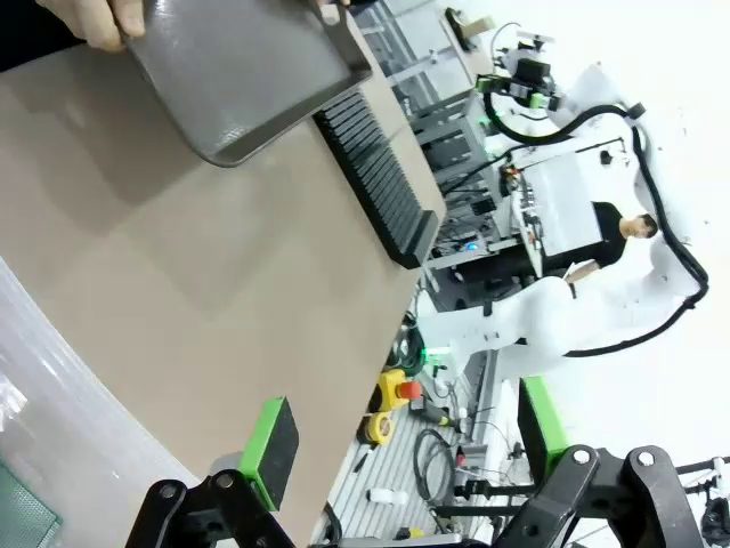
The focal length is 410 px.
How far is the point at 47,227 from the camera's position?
0.888 feet

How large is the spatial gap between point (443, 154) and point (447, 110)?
318 millimetres

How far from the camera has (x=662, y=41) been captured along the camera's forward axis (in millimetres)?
2450

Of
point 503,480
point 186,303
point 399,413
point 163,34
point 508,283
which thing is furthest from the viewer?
point 508,283

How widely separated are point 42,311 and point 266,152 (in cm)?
35.8

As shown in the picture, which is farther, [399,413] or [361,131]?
[399,413]

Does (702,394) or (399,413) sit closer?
(399,413)

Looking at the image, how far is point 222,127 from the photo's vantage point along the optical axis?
1.141ft

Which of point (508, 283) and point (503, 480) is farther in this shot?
point (508, 283)

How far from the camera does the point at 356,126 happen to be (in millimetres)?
720

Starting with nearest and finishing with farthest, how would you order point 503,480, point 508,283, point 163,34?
point 163,34 → point 503,480 → point 508,283

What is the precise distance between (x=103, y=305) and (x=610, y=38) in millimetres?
3896

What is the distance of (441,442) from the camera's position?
1.072 metres

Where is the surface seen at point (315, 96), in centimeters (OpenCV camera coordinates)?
(-6.2, -22.9, 48.0)

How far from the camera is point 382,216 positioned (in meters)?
0.721

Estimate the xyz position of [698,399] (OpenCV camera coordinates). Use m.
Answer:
(2.624, 0.932, 2.399)

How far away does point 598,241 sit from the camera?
7.371ft

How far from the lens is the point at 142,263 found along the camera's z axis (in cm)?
34.7

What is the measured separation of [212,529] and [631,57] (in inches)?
157.30

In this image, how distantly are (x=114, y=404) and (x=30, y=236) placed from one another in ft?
0.564

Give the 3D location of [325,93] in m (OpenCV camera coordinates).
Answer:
(-0.051, -0.241, 0.497)

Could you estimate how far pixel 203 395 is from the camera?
37.3 centimetres

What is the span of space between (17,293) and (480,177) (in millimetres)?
2683
